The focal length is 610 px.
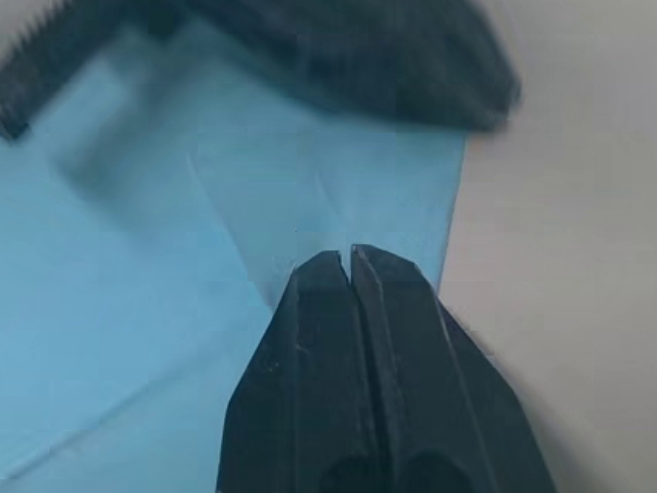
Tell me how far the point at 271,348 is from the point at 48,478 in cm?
4.9

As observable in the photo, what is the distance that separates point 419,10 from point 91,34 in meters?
0.06

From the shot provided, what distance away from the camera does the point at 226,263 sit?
107mm

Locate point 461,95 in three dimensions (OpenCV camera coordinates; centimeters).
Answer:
(2.3, -2.6, 10.5)

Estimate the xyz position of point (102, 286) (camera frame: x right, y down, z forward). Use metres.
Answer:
(-0.041, 0.007, 0.108)

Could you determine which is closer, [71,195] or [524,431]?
[524,431]

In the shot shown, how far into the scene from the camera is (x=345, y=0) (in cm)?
9.9

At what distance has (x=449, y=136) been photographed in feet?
0.37

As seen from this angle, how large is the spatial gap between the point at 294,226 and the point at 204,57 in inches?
1.99

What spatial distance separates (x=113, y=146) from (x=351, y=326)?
0.08 meters

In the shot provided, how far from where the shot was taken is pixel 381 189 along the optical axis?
110mm

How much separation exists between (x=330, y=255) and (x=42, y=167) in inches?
2.85

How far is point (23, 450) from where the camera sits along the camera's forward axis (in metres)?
0.10

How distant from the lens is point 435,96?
0.10 metres

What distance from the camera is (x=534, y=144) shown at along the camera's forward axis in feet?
0.36

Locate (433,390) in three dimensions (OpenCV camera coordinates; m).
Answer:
(0.011, 0.015, 0.065)

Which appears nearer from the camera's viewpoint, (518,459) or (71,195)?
(518,459)

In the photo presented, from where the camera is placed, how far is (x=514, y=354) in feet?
0.31

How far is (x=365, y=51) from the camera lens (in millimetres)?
101

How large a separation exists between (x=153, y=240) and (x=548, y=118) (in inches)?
3.01

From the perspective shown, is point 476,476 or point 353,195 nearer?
point 476,476
